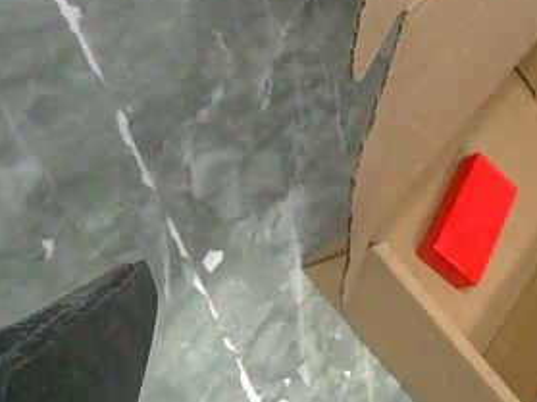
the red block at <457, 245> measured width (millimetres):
31
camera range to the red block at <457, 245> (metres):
0.33
